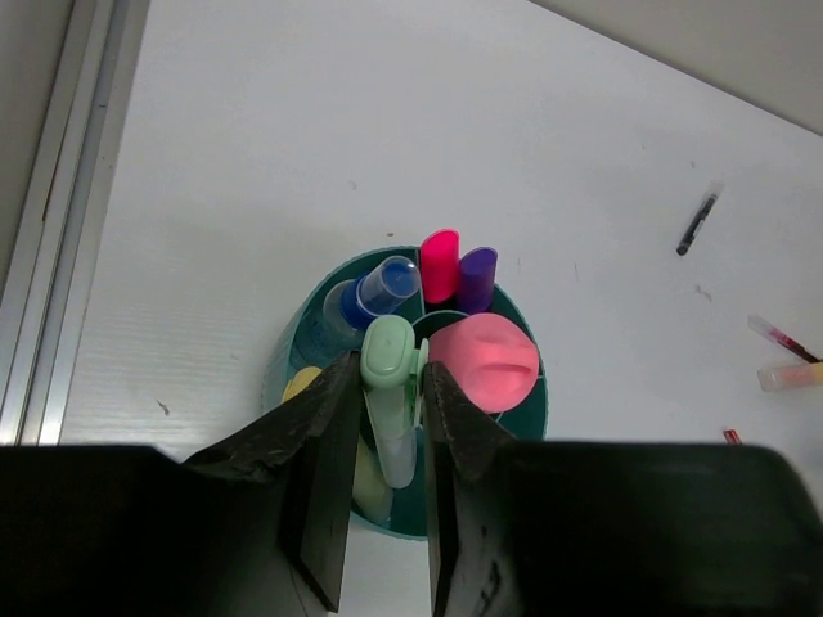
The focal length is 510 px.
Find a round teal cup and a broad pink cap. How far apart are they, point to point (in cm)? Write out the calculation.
Round teal cup: at (527, 418), depth: about 28.6 cm
Broad pink cap: at (441, 247), depth: about 25.8 cm
Offset in the image plane: about 10.6 cm
Depth offset = 28.6 - 25.8 = 2.8 cm
Straight-line distance = sqrt(offset in the image plane^2 + depth offset^2) = sqrt(10.6^2 + 2.8^2) = 11.0 cm
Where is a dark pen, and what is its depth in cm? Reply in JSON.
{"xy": [704, 211], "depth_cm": 56.6}
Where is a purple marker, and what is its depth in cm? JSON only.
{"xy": [476, 288], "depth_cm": 26.8}
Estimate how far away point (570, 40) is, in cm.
55.7
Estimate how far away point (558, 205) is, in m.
0.472
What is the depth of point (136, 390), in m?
0.282
